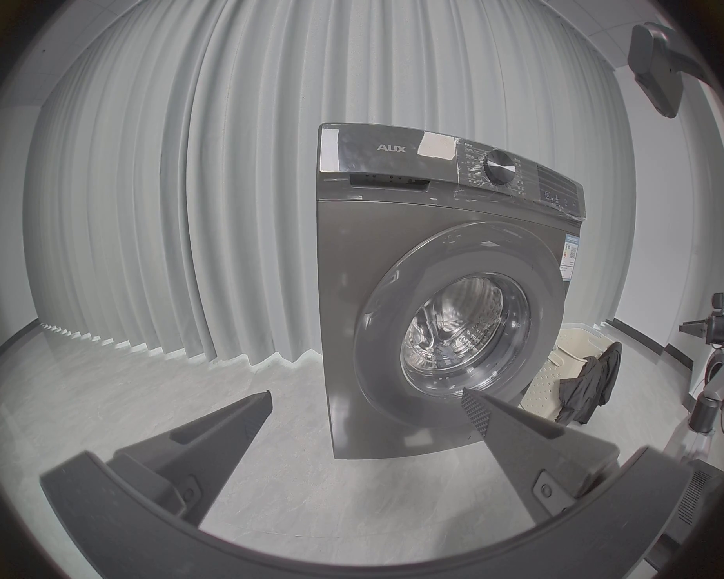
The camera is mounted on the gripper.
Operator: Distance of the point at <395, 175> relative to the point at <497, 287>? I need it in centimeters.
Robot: Somewhere around 29.3 centimeters.
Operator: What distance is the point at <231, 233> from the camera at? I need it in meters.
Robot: Looks like 0.738 meters.
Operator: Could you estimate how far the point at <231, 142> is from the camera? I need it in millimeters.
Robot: Roughly 622 millimeters from the viewpoint.
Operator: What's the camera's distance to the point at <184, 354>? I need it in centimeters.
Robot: Roughly 90.8 centimeters.
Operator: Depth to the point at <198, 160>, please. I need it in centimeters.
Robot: About 61.6 centimeters from the camera.
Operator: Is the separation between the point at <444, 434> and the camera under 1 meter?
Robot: yep
